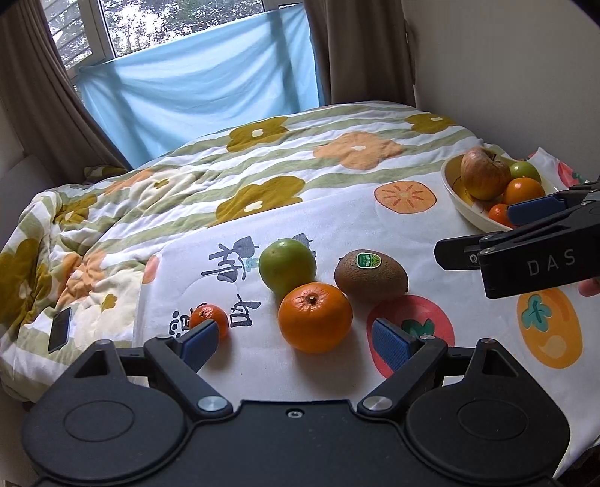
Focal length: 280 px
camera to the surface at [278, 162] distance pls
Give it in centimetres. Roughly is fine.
Approx. 87 centimetres

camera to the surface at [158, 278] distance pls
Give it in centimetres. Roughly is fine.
Approx. 32 centimetres

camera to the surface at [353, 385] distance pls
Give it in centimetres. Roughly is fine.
Approx. 19 centimetres

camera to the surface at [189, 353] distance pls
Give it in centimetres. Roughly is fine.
Approx. 11 centimetres

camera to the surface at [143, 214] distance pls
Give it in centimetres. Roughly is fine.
Approx. 83 centimetres

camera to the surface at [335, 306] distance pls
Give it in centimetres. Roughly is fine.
Approx. 20 centimetres

